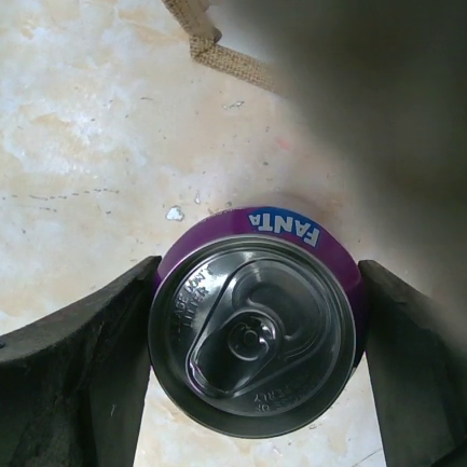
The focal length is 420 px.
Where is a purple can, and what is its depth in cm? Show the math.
Pixel: (257, 326)
Endpoints: (239, 435), (277, 207)
Apparent size = √((277 - 239)² + (435 - 207)²) = 231 px
True size ≈ 6.1 cm
Distance from the camera = focal length · true size / apparent size = 420 · 6.1 / 231 = 11.1 cm
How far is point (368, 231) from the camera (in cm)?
21.9
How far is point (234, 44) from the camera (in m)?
0.213
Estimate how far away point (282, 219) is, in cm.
11.4
